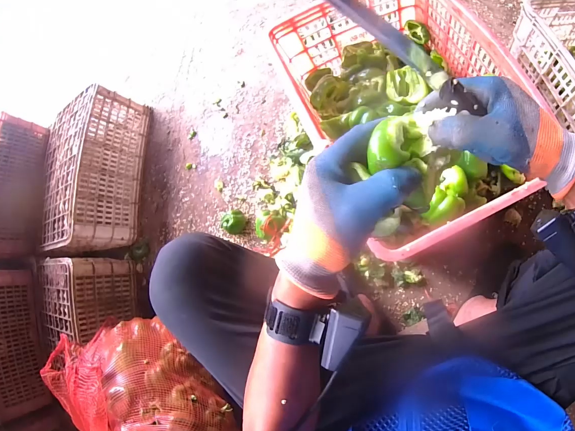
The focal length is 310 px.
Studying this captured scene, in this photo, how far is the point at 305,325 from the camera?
0.265m

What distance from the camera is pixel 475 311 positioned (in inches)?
18.91

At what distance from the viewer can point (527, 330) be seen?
0.253 m

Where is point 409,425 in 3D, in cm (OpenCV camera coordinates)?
(12.7, 23.9, 27.5)

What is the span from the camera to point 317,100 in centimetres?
58.3

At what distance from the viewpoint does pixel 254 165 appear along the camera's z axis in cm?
81.9

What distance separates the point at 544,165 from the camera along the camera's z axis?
0.182 m

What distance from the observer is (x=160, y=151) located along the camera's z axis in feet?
3.212

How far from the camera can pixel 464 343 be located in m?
0.296

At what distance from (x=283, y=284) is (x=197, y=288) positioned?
11.3 centimetres

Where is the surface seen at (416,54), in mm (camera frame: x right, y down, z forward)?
(280, -409, 643)

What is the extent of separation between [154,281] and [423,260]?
0.544 metres

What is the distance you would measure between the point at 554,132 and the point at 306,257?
230 mm

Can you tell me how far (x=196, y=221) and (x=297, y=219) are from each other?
668 mm

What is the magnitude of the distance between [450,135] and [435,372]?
11.12 inches

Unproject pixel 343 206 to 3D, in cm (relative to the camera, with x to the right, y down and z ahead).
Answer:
(4.1, -0.7, 22.4)

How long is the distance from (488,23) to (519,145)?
2.619 ft

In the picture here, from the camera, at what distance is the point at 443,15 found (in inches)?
18.80
